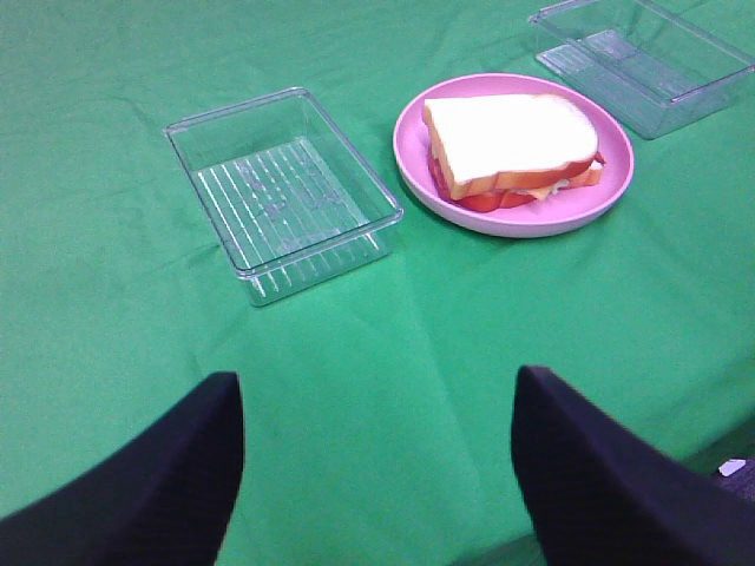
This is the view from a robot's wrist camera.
how far sideways is the pink plate near x=570, y=209 from the tool tip
Tell me briefly.
Answer: About 17.3 cm to the right.
How far does the camera sit from the pink plate near x=570, y=209? Tell me briefly.
Answer: I'd estimate 50.2 cm.
